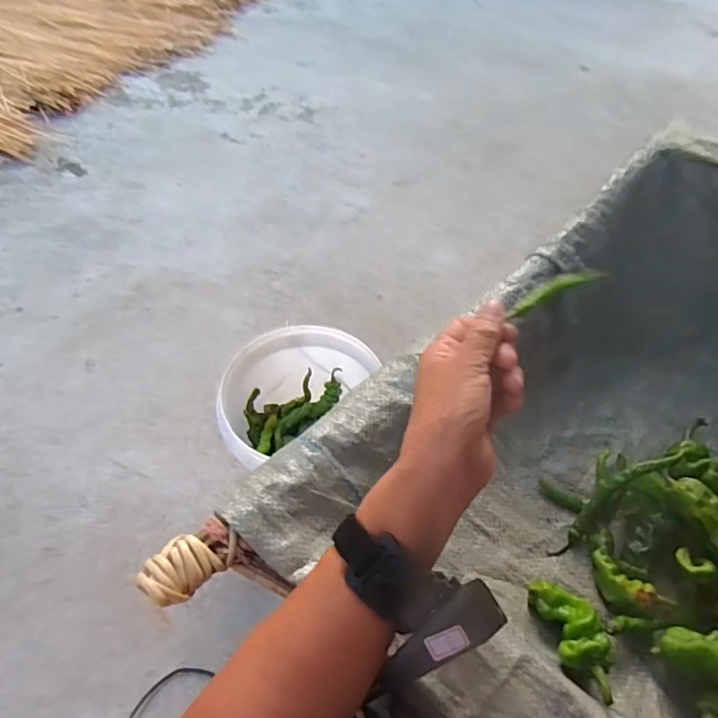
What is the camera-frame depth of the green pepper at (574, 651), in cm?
37.8
